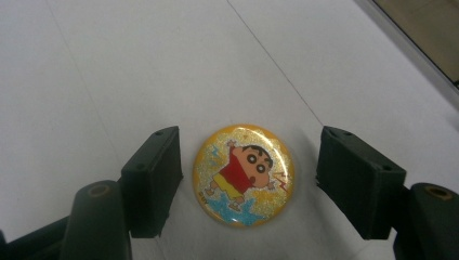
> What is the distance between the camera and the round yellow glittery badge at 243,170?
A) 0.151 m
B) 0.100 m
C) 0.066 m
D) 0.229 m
B
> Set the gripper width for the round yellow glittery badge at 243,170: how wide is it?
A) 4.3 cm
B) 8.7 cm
A
